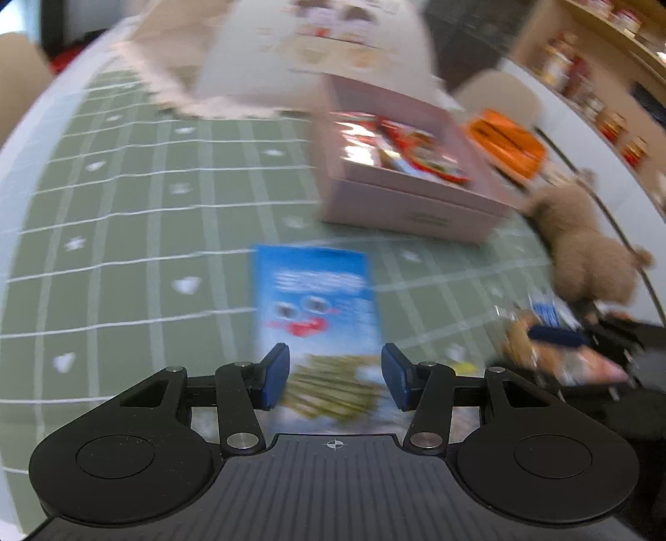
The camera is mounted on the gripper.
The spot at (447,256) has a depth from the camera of thirty centimetres.
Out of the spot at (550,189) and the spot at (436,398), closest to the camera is the spot at (436,398).
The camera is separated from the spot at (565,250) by thirty-four centimetres.
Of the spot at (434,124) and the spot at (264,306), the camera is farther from the spot at (434,124).
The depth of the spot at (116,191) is twenty-two centimetres.
